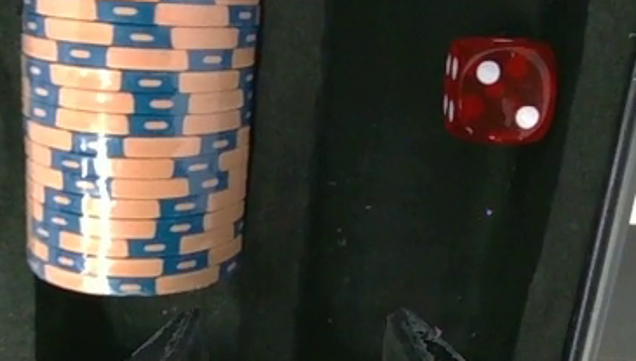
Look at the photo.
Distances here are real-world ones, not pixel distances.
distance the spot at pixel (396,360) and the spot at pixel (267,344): 32 mm.
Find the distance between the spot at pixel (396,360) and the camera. 119 mm.
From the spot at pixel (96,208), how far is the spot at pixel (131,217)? 6 mm.
